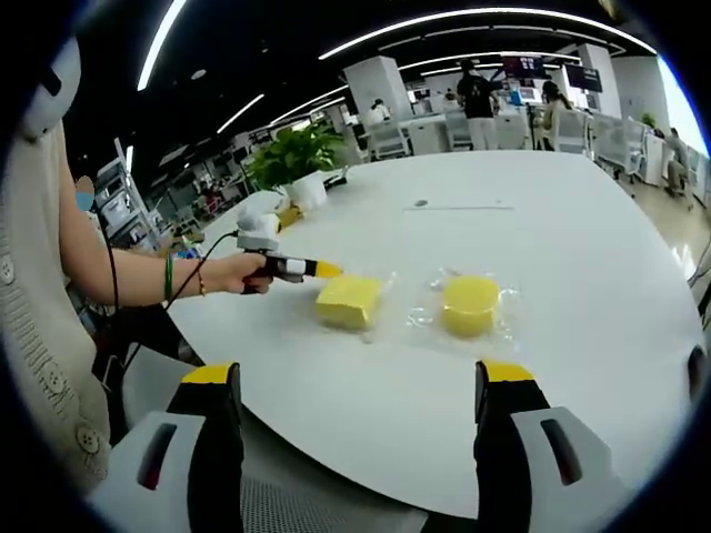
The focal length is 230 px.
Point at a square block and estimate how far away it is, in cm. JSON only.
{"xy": [348, 301], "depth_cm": 33.2}
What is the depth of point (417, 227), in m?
0.517
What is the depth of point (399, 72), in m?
4.333
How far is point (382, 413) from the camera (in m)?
0.221
